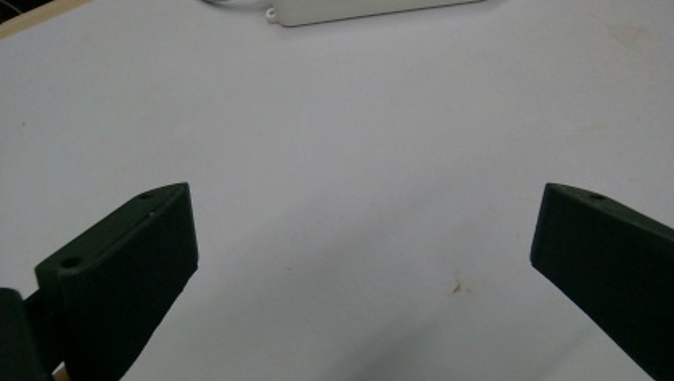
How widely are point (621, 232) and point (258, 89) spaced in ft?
0.711

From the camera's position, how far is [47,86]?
27.5cm

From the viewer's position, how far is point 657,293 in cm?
6.5

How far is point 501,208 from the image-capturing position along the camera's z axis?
0.167 meters

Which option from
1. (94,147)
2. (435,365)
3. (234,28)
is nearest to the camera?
(435,365)

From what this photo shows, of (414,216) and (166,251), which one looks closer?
(166,251)

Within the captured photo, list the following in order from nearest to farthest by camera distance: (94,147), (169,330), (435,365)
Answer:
(435,365), (169,330), (94,147)

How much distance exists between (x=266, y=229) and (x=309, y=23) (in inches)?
6.88

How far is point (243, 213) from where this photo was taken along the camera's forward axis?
0.613 ft

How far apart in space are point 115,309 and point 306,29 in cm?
25.1

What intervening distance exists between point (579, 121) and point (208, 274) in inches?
8.24

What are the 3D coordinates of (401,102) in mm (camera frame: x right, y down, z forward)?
(39, -54, 214)

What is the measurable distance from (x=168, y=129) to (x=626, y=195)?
0.260m

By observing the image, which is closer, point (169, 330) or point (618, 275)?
point (618, 275)

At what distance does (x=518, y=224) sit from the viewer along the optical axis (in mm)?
162

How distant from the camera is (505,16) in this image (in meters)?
0.242

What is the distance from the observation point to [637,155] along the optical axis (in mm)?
169

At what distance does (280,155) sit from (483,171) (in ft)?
0.367

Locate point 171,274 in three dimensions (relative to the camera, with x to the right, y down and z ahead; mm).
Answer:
(-39, 20, 82)

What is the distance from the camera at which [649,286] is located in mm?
66

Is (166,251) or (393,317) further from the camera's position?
(393,317)

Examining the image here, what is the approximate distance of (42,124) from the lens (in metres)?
0.250

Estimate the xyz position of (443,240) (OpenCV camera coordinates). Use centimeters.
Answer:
(5.0, 2.3, 16.3)
